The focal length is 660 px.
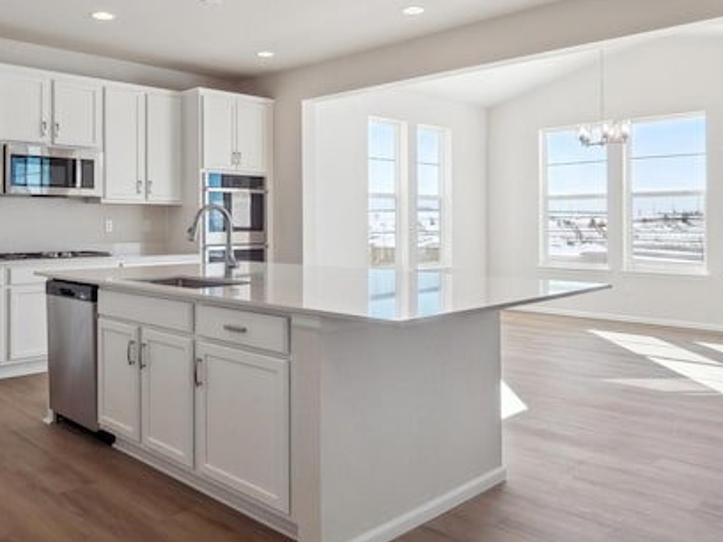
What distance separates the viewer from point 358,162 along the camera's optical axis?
23.6ft

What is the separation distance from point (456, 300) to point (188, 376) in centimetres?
117

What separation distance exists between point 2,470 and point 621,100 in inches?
289

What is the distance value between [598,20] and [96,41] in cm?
380

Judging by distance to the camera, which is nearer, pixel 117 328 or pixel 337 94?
pixel 117 328

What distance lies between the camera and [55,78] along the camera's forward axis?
493 cm

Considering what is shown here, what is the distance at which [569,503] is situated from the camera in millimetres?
2783

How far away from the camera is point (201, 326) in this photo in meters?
2.61

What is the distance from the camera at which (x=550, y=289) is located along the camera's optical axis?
2486 mm

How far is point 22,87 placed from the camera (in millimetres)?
4750

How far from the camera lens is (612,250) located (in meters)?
8.04

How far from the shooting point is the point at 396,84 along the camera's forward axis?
5.47 m

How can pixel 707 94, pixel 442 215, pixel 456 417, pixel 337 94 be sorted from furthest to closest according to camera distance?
pixel 442 215
pixel 707 94
pixel 337 94
pixel 456 417

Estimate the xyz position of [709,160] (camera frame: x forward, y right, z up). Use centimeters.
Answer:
(720, 367, 119)

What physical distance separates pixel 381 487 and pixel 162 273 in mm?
1664

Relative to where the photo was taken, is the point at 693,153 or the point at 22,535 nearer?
the point at 22,535

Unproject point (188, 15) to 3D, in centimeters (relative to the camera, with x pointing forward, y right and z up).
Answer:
(451, -124, 184)

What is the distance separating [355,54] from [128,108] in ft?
6.66

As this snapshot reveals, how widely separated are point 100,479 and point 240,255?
11.2ft

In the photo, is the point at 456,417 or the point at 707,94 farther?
the point at 707,94

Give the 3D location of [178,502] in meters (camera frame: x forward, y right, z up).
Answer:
(2.69, -0.75, -0.93)

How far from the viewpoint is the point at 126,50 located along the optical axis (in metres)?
5.42

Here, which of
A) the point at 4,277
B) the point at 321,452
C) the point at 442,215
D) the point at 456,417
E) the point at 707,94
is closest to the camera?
the point at 321,452
